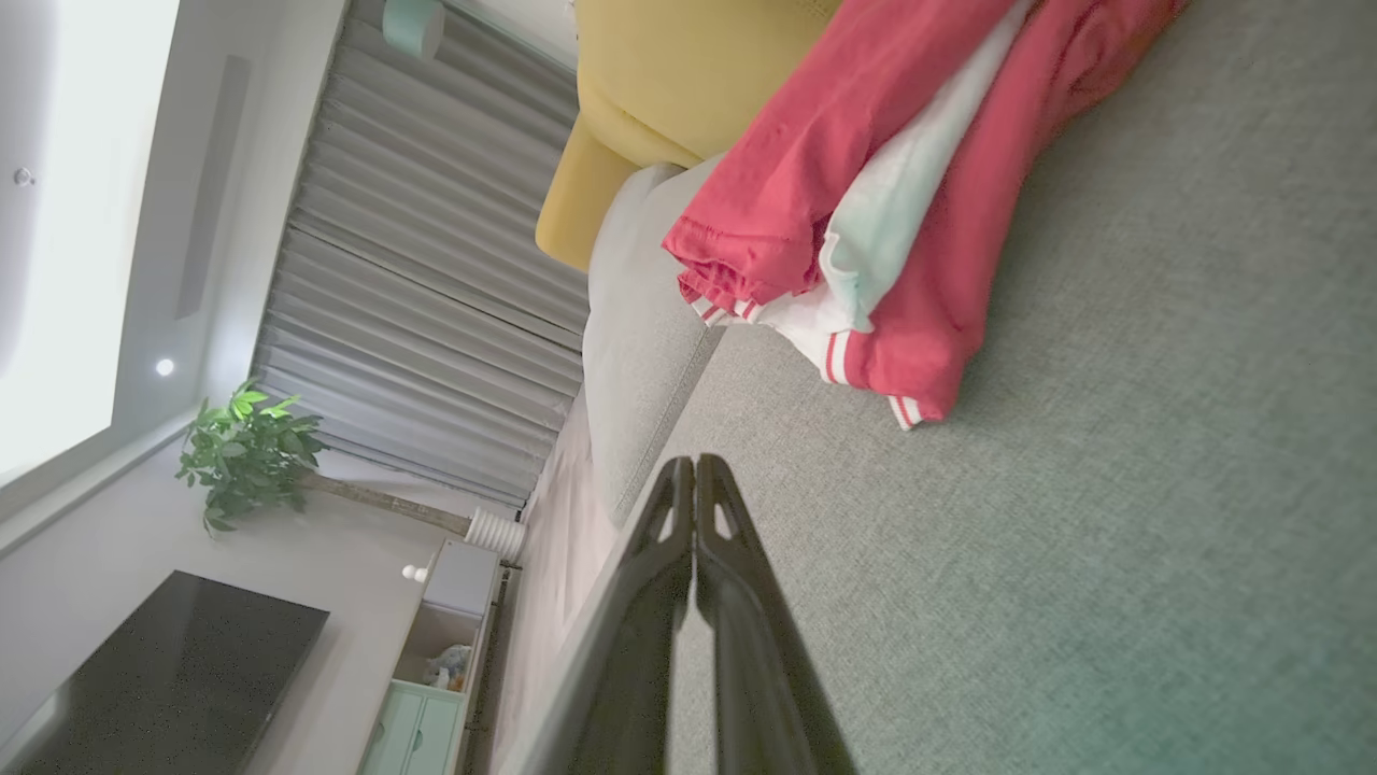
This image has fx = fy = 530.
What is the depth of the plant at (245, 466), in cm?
298.4
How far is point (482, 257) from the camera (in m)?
3.437
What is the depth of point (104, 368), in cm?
250.7
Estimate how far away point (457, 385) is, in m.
3.741
